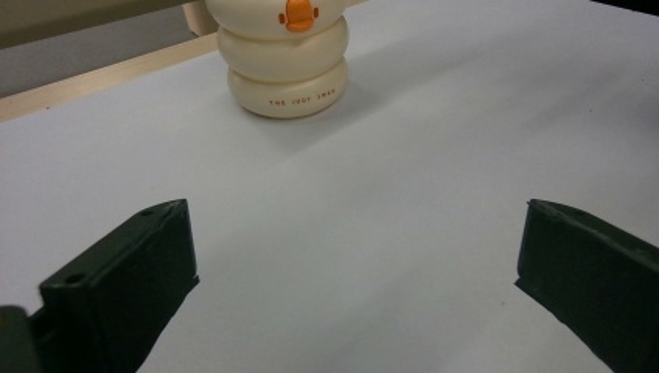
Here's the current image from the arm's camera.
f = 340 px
Question: The point at [435, 269] or the point at [352, 348], farther from camera?
Answer: the point at [435, 269]

Question: What is the direct line distance between the point at [608, 111] and the point at [443, 69]?
Answer: about 145 mm

Question: Compared with the point at [541, 174], is the point at [196, 254] closer to the camera? Reply YES or NO.
Answer: YES

